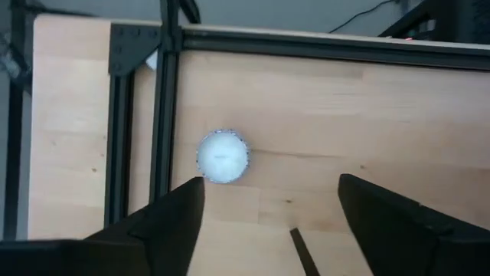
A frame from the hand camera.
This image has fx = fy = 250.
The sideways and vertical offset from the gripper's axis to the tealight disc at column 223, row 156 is 35mm left and 49mm down.
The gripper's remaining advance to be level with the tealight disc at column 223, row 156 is 141mm.
